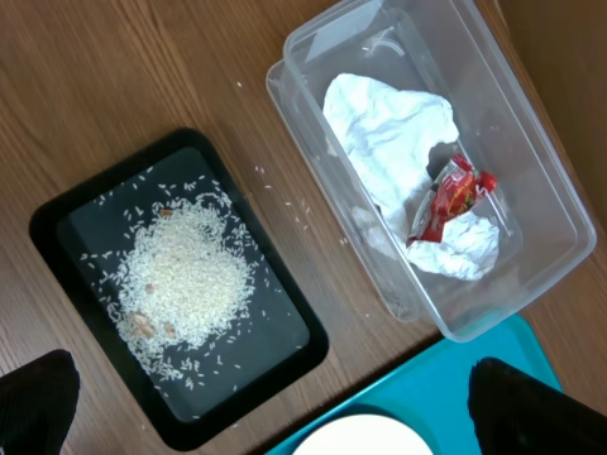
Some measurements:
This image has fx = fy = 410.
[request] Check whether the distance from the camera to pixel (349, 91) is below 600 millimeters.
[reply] yes
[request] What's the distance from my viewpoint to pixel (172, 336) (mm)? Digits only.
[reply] 413
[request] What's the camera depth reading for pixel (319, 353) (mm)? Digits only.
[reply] 448
